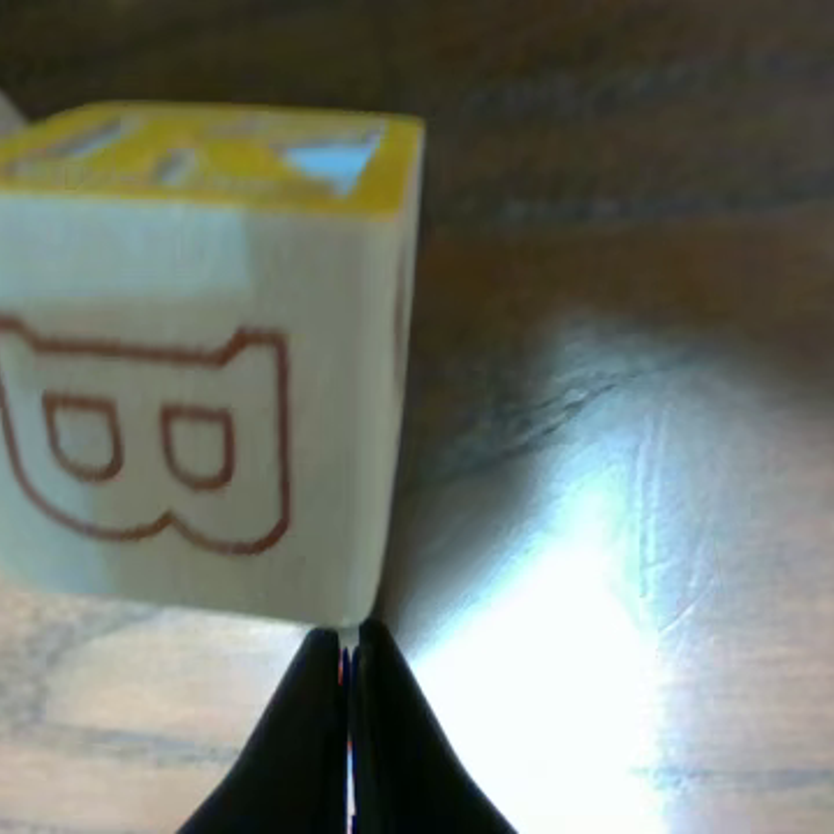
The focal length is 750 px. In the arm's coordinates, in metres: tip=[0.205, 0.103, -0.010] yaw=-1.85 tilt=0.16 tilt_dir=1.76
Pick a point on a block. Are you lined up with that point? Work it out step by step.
Block: at (161, 251)
Spot straight below the gripper: (341, 652)
Gap right in the picture: about -0.007 m
Gap up in the picture: about 0.064 m
Picture right, in the arm's axes = (cos(yaw), sin(yaw)) = (cos(-1.85), sin(-1.85)) = (-0.276, -0.961)
Picture up, in the arm's axes = (-sin(yaw), cos(yaw)) = (0.961, -0.276)
Move = gap right * picture right + gap up * picture up = -0.007 * (-0.276, -0.961) + 0.064 * (0.961, -0.276) = (0.063, -0.011) m
Goal = tip + move = (0.205, 0.103) + (0.063, -0.011) = (0.268, 0.092) m
Length of the move = sqrt(0.063^2 + (-0.011)^2) = 0.064 m
Lined up (within 0.02 m)? 0.064 >= 0.02, so no
